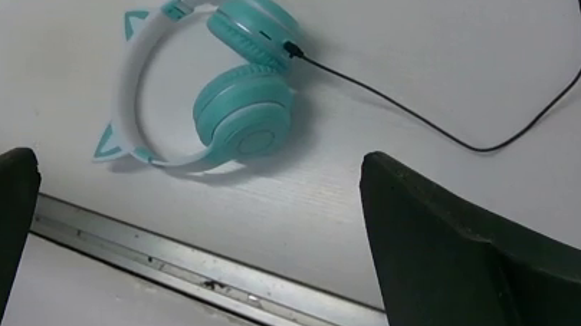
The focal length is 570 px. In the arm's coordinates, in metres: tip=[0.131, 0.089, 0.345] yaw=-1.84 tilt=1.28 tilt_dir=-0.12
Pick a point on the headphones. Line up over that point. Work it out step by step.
Headphones: at (242, 112)
Spot straight below the gripper: (414, 261)
Error right in the picture ≈ -0.107 m
Error up in the picture ≈ 0.113 m
Picture right, in the arm's axes = (cos(yaw), sin(yaw)) = (cos(-1.84), sin(-1.84)) = (-0.266, -0.964)
Picture up, in the arm's axes = (-sin(yaw), cos(yaw)) = (0.964, -0.266)
Move = error right * picture right + error up * picture up = -0.107 * (-0.266, -0.964) + 0.113 * (0.964, -0.266) = (0.137, 0.073) m
Target = tip + move = (0.131, 0.089) + (0.137, 0.073) = (0.268, 0.162) m
Length of the move = sqrt(0.137^2 + 0.073^2) = 0.155 m
Lined up to begin with (within 0.02 m)? 0.155 >= 0.02, so no
